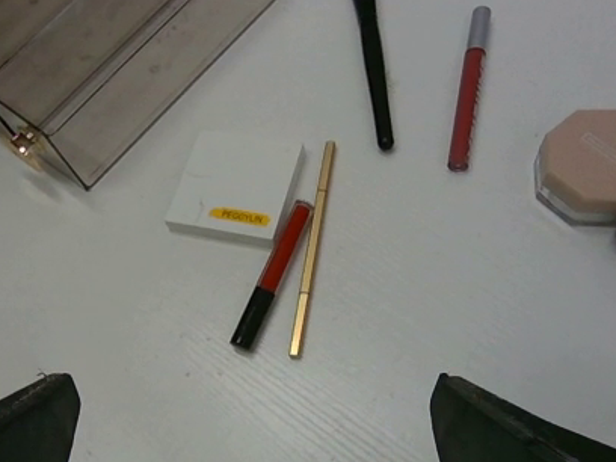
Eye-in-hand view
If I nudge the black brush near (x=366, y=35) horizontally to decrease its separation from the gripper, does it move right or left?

left

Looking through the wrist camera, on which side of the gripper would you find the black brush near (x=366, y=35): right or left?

right

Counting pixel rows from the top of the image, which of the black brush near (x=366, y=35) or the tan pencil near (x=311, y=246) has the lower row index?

the black brush

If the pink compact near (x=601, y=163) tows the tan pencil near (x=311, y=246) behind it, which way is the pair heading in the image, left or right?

right

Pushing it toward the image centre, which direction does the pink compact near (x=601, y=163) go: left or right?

left

